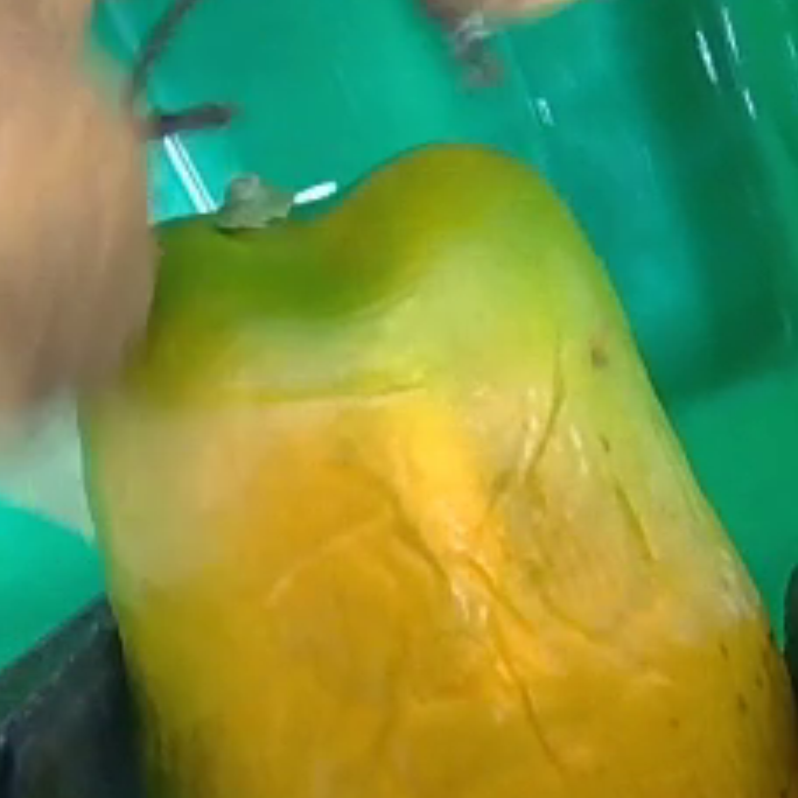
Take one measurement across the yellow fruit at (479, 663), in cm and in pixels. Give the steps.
True size ~ 5.4 cm
Edge pixels: (144, 765), (750, 581)
Apparent size = sqrt((750 - 144)**2 + (765 - 581)**2) = 633 px
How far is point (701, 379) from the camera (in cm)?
23.8
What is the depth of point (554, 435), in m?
0.107
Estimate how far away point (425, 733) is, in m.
0.105
